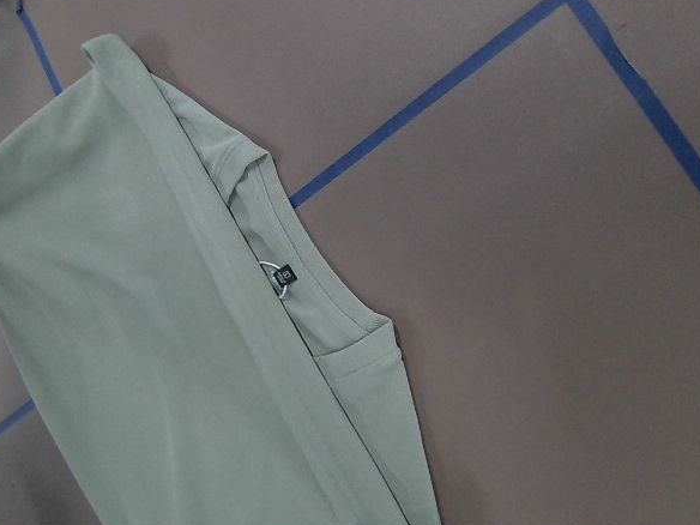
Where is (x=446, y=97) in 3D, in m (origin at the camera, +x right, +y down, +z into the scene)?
(0.064, -0.109, 0.369)

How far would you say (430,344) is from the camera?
1.233ft

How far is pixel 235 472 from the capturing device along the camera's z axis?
45.0cm

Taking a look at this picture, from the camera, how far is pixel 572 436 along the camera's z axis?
336mm

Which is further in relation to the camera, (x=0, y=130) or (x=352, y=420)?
(x=0, y=130)

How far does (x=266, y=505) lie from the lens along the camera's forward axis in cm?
43.7

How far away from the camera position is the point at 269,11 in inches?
16.91

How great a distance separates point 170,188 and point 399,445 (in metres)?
0.28

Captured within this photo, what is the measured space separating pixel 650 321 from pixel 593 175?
91mm

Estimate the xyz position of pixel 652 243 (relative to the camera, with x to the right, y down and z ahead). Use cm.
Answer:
(17.3, -1.1, 31.7)

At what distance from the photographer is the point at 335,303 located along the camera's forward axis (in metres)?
0.41

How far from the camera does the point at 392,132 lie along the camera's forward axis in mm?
385

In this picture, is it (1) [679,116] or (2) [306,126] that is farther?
(2) [306,126]

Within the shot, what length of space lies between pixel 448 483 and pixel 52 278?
0.42 metres

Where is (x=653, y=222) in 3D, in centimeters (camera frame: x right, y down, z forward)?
(17.4, -2.3, 31.7)

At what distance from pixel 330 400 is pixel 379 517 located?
0.288 ft

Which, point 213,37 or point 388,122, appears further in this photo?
point 213,37

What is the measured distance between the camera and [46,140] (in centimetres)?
52.1

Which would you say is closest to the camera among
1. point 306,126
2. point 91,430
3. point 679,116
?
point 679,116

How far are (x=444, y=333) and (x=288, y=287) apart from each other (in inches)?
4.98

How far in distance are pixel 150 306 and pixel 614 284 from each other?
366 mm

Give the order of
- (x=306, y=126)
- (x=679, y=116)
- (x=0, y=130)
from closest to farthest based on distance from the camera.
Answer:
(x=679, y=116)
(x=306, y=126)
(x=0, y=130)

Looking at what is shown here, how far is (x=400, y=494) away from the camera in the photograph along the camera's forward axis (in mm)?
385
